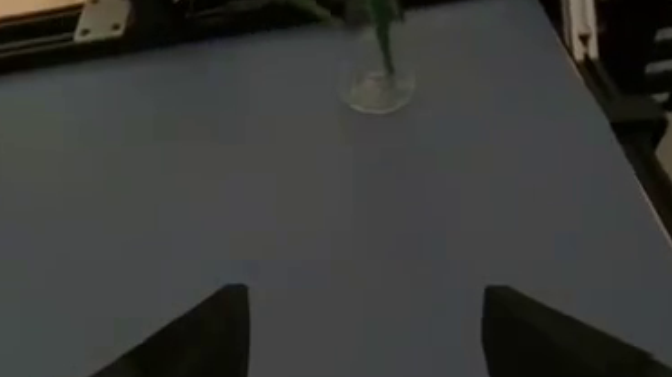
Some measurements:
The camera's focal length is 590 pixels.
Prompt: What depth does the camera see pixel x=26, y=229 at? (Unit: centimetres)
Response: Approximately 44.1 cm

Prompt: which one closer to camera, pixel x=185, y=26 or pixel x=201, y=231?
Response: Pixel x=201, y=231

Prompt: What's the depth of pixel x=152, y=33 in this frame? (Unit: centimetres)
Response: Approximately 56.3 cm

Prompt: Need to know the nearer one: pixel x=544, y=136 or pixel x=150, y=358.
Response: Pixel x=150, y=358

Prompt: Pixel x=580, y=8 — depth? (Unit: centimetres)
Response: Approximately 50.4 cm

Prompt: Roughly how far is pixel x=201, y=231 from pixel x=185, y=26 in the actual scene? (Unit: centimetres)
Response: Approximately 24.0 cm

